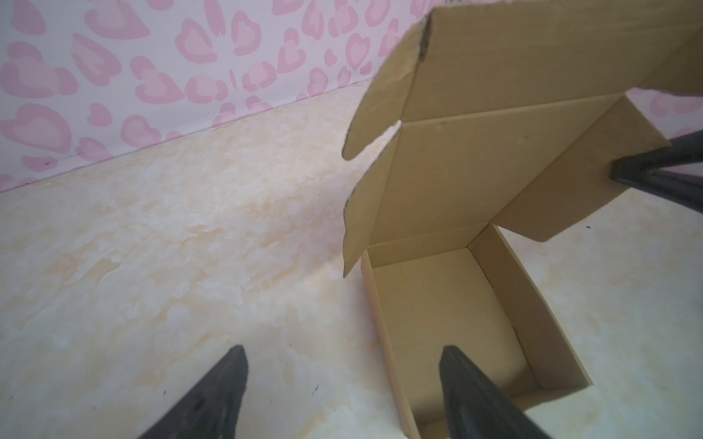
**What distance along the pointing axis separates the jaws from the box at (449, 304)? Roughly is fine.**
15 cm

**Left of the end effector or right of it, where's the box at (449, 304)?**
right

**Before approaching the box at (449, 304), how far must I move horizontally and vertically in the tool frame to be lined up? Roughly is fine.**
right: 12 cm, down: 12 cm

